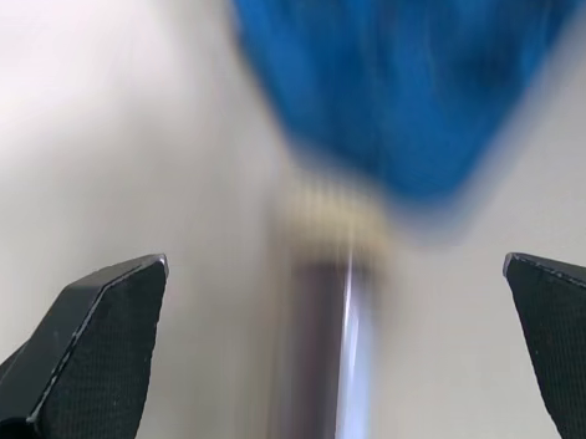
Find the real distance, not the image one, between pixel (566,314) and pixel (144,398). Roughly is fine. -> about 7 centimeters
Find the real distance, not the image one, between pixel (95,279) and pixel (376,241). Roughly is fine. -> about 10 centimeters
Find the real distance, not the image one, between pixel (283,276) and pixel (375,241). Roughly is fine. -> about 3 centimeters
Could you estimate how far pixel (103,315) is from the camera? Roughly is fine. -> about 7 centimeters
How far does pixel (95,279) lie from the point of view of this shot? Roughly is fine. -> about 8 centimeters
